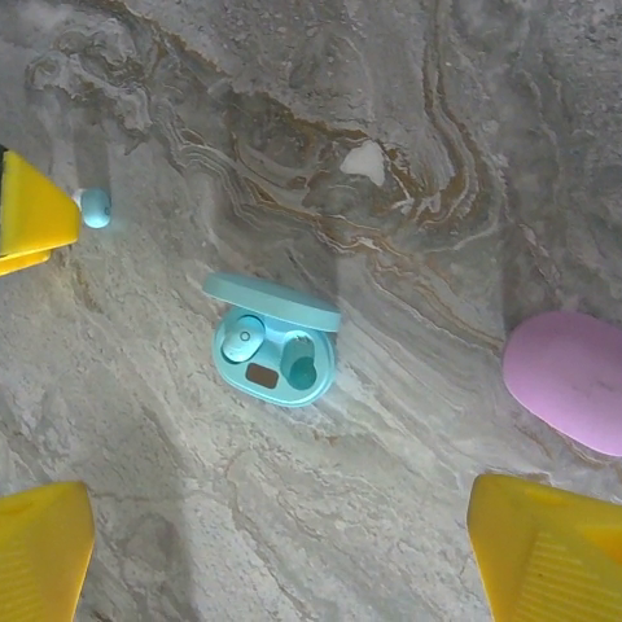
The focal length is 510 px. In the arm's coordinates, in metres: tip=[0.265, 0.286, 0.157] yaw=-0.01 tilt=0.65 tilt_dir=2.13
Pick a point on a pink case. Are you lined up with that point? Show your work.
Pink case: pixel (595, 382)
Spot straight below the gripper: (399, 418)
Gap right in the picture ≈ 0.071 m
Gap up in the picture ≈ 0.017 m
Picture right, in the arm's axes = (cos(yaw), sin(yaw)) = (cos(-0.01), sin(-0.01)) = (1.000, -0.010)
Picture up, in the arm's axes = (-sin(yaw), cos(yaw)) = (0.010, 1.000)
Move = gap right · picture right + gap up · picture up = 0.071 · (1.000, -0.010) + 0.017 · (0.010, 1.000) = (0.071, 0.016) m
Goal = tip + move = (0.265, 0.286) + (0.071, 0.016) = (0.336, 0.302) m
Length of the move = √(0.071² + 0.016²) = 0.073 m
Lined up (within 0.02 m)? 0.073 ≥ 0.02, so no
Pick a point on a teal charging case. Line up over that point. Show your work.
Teal charging case: pixel (274, 344)
Spot straight below the gripper: (399, 418)
Gap right in the picture ≈ -0.051 m
Gap up in the picture ≈ 0.034 m
Picture right, in the arm's axes = (cos(yaw), sin(yaw)) = (cos(-0.01), sin(-0.01)) = (1.000, -0.010)
Picture up, in the arm's axes = (-sin(yaw), cos(yaw)) = (0.010, 1.000)
Move = gap right · picture right + gap up · picture up = -0.051 · (1.000, -0.010) + 0.034 · (0.010, 1.000) = (-0.051, 0.035) m
Goal = tip + move = (0.265, 0.286) + (-0.051, 0.035) = (0.214, 0.321) m
Length of the move = √((-0.051)² + 0.035²) = 0.062 m
Lined up before the move (within 0.02 m)? 0.062 ≥ 0.02, so no
